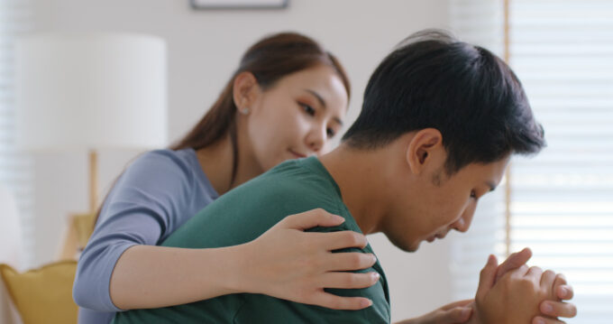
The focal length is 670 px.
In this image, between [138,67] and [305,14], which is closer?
[138,67]

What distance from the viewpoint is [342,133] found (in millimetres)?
2848

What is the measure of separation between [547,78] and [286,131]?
1.64 metres

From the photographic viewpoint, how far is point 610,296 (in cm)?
274

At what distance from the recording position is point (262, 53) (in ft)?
5.63

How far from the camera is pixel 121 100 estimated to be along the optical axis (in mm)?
2334

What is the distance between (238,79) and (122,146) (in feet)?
2.71

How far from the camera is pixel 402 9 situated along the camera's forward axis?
114 inches

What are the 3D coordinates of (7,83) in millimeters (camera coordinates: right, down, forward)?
(-1315, -345, 2932)

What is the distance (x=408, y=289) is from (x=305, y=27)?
122cm

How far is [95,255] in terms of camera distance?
3.46 ft

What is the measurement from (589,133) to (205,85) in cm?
165

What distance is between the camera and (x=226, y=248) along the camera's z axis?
2.94 feet

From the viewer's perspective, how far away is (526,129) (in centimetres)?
106

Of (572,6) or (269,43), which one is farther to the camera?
(572,6)

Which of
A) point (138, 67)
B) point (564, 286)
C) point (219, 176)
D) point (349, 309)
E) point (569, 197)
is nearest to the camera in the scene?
point (349, 309)

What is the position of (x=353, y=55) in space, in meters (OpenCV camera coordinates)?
(0.21, -0.46, 2.89)

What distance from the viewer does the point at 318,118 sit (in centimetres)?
167

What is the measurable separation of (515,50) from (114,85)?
1.66 m

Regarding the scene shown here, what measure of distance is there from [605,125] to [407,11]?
969 mm

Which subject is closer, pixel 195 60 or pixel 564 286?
pixel 564 286

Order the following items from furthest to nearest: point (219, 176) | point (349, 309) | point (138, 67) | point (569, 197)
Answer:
1. point (569, 197)
2. point (138, 67)
3. point (219, 176)
4. point (349, 309)

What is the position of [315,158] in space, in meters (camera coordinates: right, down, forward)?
(0.01, -0.01, 1.02)
